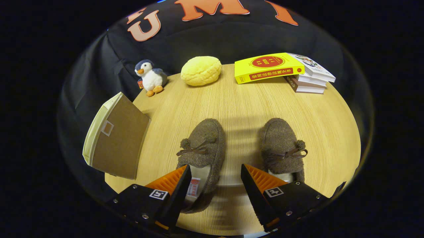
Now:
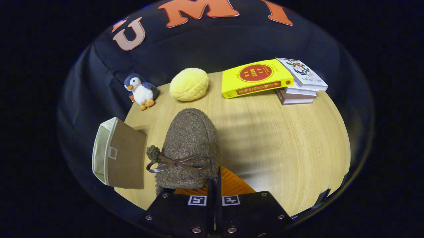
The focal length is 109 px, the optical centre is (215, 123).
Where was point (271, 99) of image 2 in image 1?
[284, 87]
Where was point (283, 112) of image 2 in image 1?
[297, 98]
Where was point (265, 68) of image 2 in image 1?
[276, 58]
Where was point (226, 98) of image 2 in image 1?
[238, 83]
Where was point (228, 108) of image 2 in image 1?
[241, 92]
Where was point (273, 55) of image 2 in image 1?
[282, 51]
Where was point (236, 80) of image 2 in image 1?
[248, 67]
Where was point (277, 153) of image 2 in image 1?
[297, 136]
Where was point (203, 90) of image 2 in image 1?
[215, 74]
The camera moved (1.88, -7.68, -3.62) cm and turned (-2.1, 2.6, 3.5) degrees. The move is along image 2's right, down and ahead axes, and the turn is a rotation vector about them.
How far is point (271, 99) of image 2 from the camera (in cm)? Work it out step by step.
In image 1: (284, 87)
Lens distortion: too large to triangulate
Depth ≈ 36.2 cm
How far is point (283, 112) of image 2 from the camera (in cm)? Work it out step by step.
In image 1: (297, 98)
Lens distortion: too large to triangulate
Depth ≈ 31.9 cm
